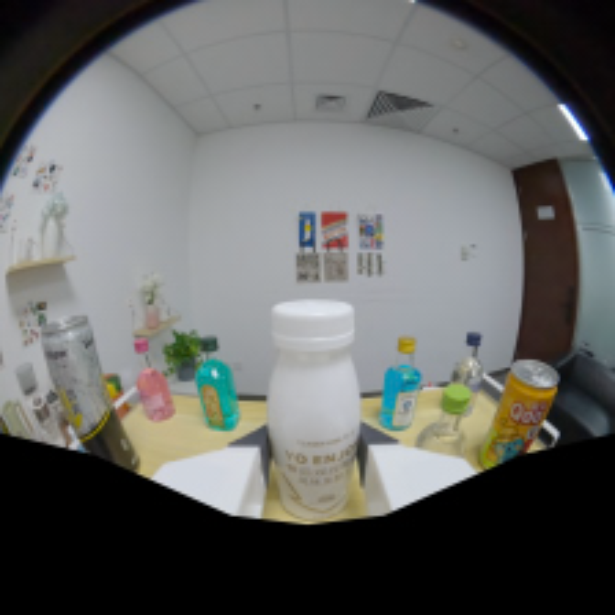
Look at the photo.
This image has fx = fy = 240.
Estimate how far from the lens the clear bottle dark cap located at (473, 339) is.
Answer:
0.211 meters
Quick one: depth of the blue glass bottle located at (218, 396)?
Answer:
0.214 meters
